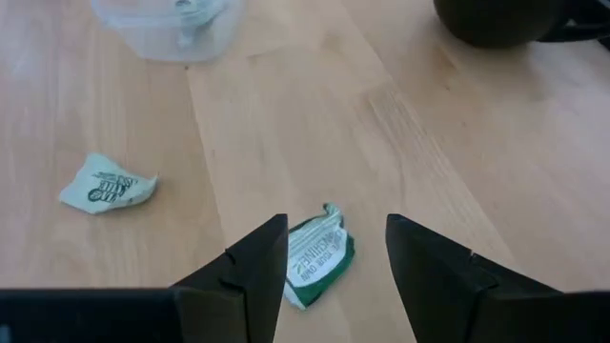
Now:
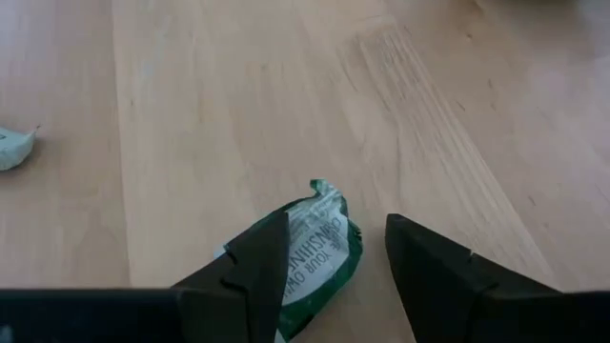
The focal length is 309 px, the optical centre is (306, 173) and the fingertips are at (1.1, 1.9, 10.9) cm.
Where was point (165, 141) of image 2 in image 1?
[240, 178]
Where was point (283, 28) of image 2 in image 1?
[313, 90]
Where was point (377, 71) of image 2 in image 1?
[383, 117]
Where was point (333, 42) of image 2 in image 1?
[349, 98]
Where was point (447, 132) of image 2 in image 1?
[434, 159]
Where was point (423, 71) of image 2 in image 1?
[415, 116]
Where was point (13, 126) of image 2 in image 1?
[140, 173]
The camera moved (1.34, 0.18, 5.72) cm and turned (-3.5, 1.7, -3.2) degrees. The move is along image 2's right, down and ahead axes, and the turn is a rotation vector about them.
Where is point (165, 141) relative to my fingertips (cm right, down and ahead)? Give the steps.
In image 1: (240, 178)
Lens distortion: small
Without the rotation = (240, 178) rotated by (3.5, -1.7, 3.2) degrees = (231, 155)
Shift in x = 231 − 165 = 66 px
Pixels from centre = 231 − 306 = -75 px
Depth = (focal length × move right − pixels from centre × move ahead) ÷ shift = (309 × 1.34 − (-75) × 5.72) ÷ 66 = (414.06 − (-429)) ÷ 66 = 843.06 ÷ 66 = 12.8 cm
Right of the camera = (x − centre x) × depth ÷ focal length = (165 − 306) × 12.8 ÷ 309 = -5.8 cm
Down from the camera = (y − centre y) × depth ÷ focal length = (141 − 173) × 12.8 ÷ 309 = -1.3 cm
Offset = (right, down, depth) − fingertips = (-5.8, -1.3, 12.8) − (1.1, 1.9, 10.9) = (-6.9, -3.2, 1.9) cm
Between the fingers? no
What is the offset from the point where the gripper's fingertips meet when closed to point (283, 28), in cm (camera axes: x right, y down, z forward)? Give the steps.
In image 1: (313, 90)
Lens distortion: small
Without the rotation = (313, 90) rotated by (3.5, -1.7, 3.2) degrees = (309, 70)
Shift in y = 70 − 28 = 42 px
Pixels from centre = 70 − 173 = -103 px
Depth = (focal length × move down − pixels from centre × move ahead) ÷ shift = (309 × 0.18 − (-103) × 5.72) ÷ 42 = (55.62 − (-589.16)) ÷ 42 = 644.78 ÷ 42 = 15.4 cm
Right of the camera = (x − centre x) × depth ÷ focal length = (283 − 306) × 15.4 ÷ 309 = -1.1 cm
Down from the camera = (y − centre y) × depth ÷ focal length = (28 − 173) × 15.4 ÷ 309 = -7.2 cm
Offset = (right, down, depth) − fingertips = (-1.1, -7.2, 15.4) − (1.1, 1.9, 10.9) = (-2.2, -9.1, 4.5) cm
Between the fingers? no
